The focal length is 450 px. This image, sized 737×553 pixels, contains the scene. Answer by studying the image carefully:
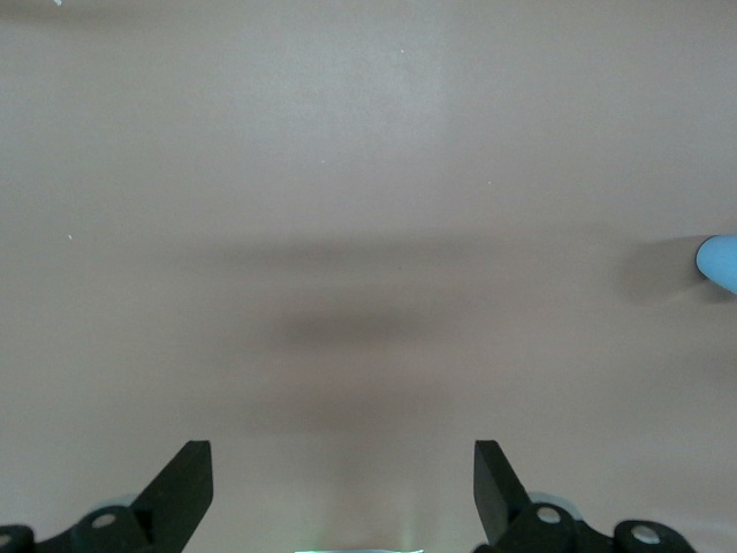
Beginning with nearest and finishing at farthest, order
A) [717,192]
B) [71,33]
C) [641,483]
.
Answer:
1. [71,33]
2. [717,192]
3. [641,483]

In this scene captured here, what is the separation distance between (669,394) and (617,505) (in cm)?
19.8

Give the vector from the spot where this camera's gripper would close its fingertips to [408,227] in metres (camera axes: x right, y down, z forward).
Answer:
(0.054, -0.127, 0.374)

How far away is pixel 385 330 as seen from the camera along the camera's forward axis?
0.578 m

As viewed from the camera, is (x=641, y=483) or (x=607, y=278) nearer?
(x=607, y=278)

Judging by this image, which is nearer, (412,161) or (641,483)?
(412,161)

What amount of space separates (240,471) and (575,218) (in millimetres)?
568

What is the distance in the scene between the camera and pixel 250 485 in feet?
2.120

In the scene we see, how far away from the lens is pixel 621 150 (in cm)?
51.9

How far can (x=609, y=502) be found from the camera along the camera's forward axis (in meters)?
0.679

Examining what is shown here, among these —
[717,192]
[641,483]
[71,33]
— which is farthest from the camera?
[641,483]

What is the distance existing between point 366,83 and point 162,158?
0.802ft

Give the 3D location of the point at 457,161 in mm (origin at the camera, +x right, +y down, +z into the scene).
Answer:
(99, -139, 517)

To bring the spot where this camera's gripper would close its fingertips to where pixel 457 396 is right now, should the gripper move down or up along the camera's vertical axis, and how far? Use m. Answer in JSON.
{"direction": "down", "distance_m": 0.096}

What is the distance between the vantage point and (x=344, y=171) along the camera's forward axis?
51.5 centimetres

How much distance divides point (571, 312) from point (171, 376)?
53.3 centimetres

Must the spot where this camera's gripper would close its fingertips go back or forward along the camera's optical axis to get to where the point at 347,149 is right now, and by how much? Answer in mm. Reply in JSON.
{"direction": "forward", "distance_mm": 344}

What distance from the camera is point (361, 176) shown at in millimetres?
518

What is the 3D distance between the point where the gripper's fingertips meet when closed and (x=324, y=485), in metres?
0.544

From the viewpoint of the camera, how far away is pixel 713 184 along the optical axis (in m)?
0.536

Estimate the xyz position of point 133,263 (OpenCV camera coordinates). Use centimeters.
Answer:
(-29.0, -2.2, 53.9)

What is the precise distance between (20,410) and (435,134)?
0.649 m

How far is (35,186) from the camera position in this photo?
507mm

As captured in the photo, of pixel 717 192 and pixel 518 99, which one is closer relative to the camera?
pixel 518 99

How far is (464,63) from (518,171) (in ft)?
0.442

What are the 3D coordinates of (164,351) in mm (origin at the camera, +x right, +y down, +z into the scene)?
(-270, 91, 576)

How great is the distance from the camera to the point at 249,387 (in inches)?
23.48
